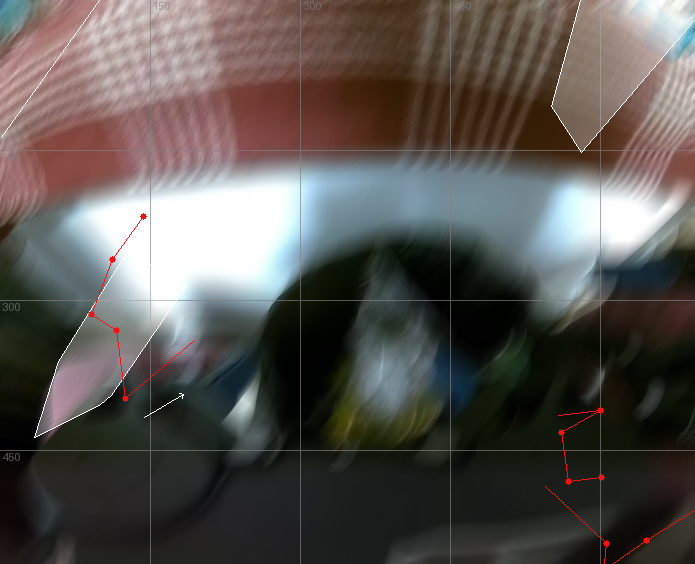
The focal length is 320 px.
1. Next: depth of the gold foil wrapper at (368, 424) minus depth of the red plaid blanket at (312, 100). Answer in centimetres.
14.2 cm.
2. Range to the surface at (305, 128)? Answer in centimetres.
19.6 cm.
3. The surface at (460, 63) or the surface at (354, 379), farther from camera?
The surface at (354, 379).
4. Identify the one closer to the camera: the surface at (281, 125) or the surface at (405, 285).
The surface at (281, 125).
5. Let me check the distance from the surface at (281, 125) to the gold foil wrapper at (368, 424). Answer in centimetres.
29.5 cm.
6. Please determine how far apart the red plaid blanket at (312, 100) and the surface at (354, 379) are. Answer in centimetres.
26.6 cm.
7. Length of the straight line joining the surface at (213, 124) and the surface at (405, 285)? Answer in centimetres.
26.0 cm.
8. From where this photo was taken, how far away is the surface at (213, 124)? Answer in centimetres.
18.5 cm.
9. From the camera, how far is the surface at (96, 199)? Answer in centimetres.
30.1 cm.
